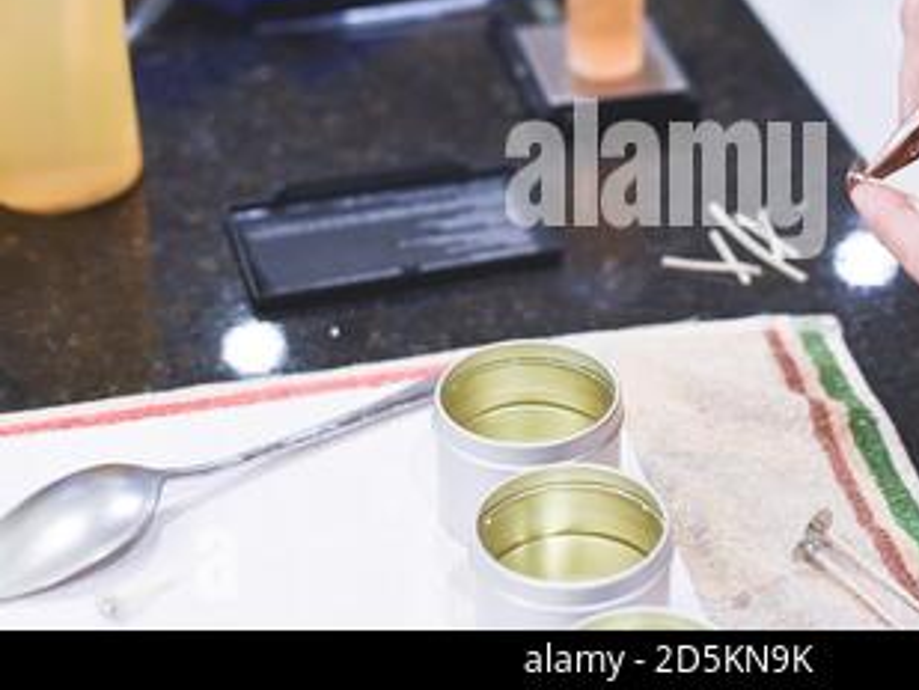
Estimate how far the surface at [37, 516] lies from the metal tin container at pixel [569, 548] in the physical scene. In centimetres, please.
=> About 20.6 centimetres.
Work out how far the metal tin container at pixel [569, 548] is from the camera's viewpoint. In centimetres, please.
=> About 98.2 centimetres.
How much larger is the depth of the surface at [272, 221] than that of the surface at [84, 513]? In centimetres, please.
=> 21.6 centimetres farther.
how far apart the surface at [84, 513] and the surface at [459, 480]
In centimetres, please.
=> I'd say 14.5 centimetres.
